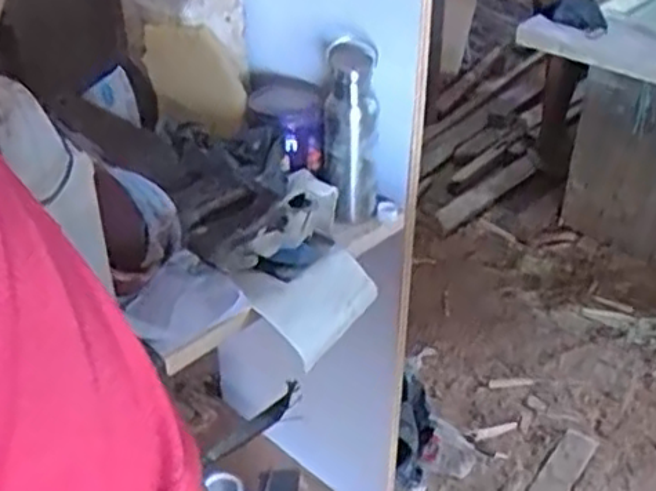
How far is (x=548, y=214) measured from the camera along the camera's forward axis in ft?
9.26

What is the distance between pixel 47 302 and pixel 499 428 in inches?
70.26

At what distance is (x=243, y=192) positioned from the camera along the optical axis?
1.03 m

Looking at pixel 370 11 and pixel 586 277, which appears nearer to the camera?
pixel 370 11

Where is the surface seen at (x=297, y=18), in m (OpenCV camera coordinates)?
(-0.044, -0.331, 1.212)

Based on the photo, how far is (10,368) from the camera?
0.952ft

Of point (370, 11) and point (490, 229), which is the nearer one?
point (370, 11)

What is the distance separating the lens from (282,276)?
1060mm

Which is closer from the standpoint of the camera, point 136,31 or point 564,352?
point 136,31

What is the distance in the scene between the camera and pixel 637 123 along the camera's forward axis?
2.28 metres

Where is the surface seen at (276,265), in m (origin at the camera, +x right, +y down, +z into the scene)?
(-0.066, 0.026, 1.074)

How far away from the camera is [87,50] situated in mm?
2092

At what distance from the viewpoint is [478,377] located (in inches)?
82.90

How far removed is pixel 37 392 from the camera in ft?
0.98

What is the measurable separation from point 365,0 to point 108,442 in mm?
897

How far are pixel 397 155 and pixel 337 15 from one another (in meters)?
0.21

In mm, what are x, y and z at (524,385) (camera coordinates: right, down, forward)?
(491, 351, 2066)

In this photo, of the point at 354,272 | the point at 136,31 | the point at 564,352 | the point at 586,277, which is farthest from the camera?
the point at 586,277

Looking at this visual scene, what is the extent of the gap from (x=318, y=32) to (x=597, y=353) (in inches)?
53.53

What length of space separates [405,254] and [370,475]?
1.786 feet

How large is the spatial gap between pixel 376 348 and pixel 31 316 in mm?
1158

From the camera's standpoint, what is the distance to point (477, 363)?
222.4 centimetres

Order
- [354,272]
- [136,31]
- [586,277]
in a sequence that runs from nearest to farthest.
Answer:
1. [354,272]
2. [136,31]
3. [586,277]
